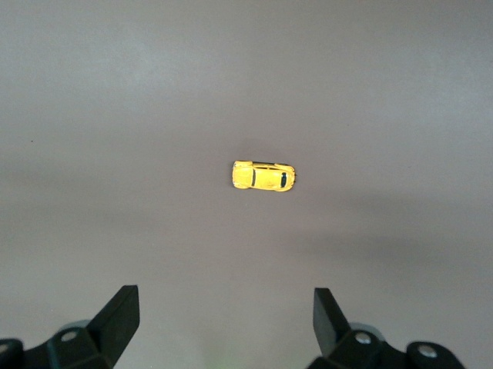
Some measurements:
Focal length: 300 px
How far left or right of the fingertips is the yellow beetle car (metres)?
Right: 0.018 metres

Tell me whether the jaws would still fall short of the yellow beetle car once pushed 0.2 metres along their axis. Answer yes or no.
Yes

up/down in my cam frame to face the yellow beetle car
Up

